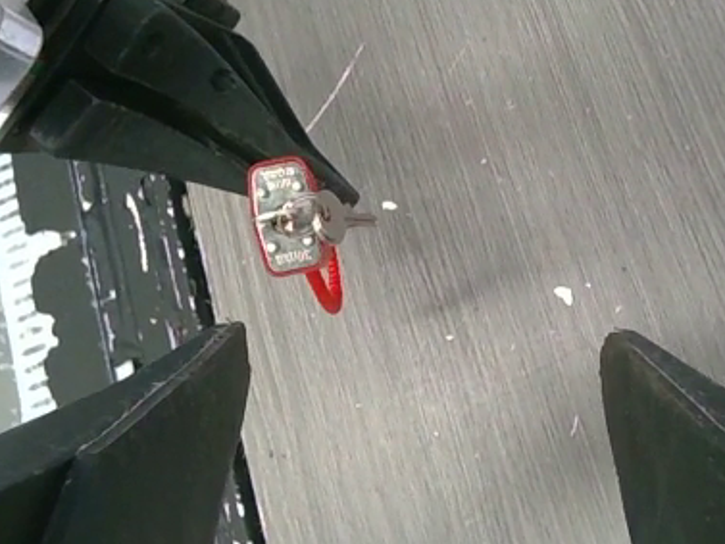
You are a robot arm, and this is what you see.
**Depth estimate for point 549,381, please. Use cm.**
about 37 centimeters

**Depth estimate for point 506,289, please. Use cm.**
about 39 centimeters

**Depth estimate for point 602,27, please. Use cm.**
about 39 centimeters

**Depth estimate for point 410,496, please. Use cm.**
about 39 centimeters

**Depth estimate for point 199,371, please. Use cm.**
about 12 centimeters

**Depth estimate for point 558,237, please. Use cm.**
about 38 centimeters

